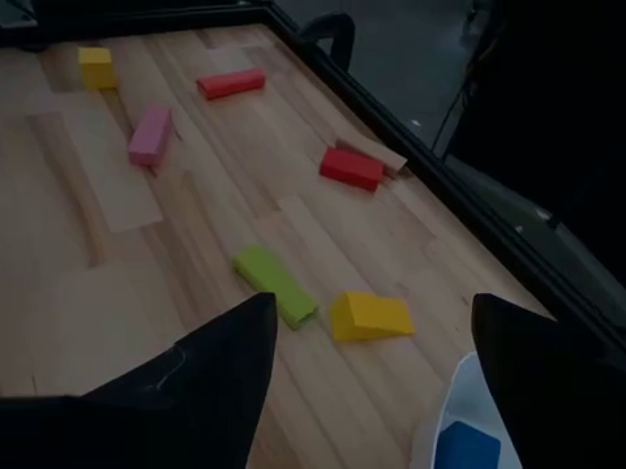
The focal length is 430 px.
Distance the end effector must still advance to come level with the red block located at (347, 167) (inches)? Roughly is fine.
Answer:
~13 inches
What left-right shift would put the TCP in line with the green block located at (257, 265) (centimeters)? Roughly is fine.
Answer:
left: 7 centimeters
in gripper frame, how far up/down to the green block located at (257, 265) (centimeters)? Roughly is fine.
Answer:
down: 8 centimeters
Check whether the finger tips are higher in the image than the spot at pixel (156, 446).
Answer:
yes
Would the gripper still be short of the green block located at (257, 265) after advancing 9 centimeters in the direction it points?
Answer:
yes
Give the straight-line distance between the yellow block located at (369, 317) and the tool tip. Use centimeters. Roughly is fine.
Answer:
~21 centimeters
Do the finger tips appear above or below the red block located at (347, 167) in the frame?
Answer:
below
